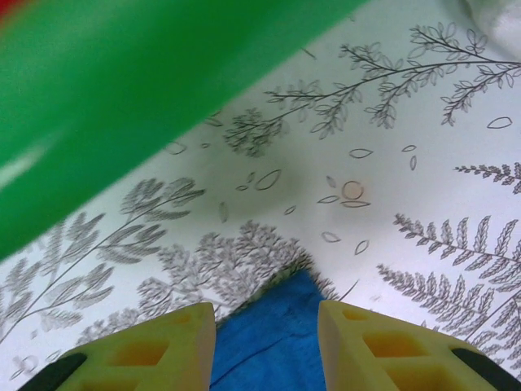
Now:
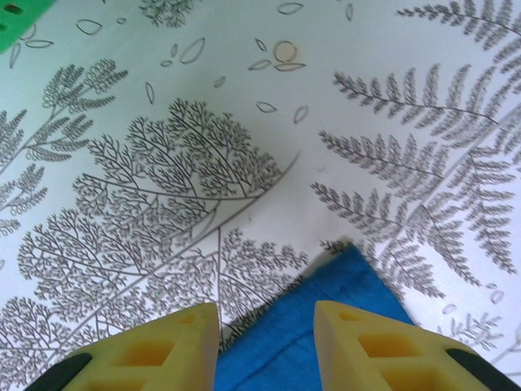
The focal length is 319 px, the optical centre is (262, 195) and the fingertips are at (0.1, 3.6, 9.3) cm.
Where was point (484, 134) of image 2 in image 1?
out of view
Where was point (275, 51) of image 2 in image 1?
[344, 189]
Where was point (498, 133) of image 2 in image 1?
out of view
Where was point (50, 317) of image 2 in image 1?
out of view
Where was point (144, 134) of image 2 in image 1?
[213, 249]
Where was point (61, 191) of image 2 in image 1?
[126, 292]
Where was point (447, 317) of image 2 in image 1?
out of view
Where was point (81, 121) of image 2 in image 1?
[155, 230]
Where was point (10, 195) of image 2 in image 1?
[75, 290]
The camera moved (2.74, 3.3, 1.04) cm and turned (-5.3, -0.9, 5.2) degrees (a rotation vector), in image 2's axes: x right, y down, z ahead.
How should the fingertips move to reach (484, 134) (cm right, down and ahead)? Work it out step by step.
In image 1: out of view, so can't triangulate
Depth by eye ≈ 10.6 cm
Right of the camera = (x − centre x) × depth ÷ focal length = (484 − 262) × 10.6 ÷ 319 = 7.4 cm
Down from the camera = (y − centre y) × depth ÷ focal length = (134 − 195) × 10.6 ÷ 319 = -2.0 cm
From the fingertips = (right, down, depth) − fingertips = (7.4, -2.0, 10.6) − (0.1, 3.6, 9.3) = (7.3, -5.6, 1.3) cm
Is that point where the fingertips would close? no
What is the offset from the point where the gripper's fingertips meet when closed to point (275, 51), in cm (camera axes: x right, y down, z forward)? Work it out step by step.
In image 1: (344, 189)
Lens distortion: small
With the camera's turn undone = (344, 189) rotated by (5.3, 0.9, -5.2) degrees = (348, 152)
Disparity in y = 152 − 51 = 101 px
Pixels from centre = 152 − 195 = -43 px
Depth = (focal length × move down − pixels from centre × move ahead) ÷ disparity = (319 × 3.3 − (-43) × 1.04) ÷ 101 = (1052.7 − (-44.72)) ÷ 101 = 1097.42 ÷ 101 = 10.9 cm
Right of the camera = (x − centre x) × depth ÷ focal length = (275 − 262) × 10.9 ÷ 319 = 0.4 cm
Down from the camera = (y − centre y) × depth ÷ focal length = (51 − 195) × 10.9 ÷ 319 = -4.9 cm
From the fingertips = (right, down, depth) − fingertips = (0.4, -4.9, 10.9) − (0.1, 3.6, 9.3) = (0.3, -8.5, 1.6) cm
Is that point where the fingertips would close? no
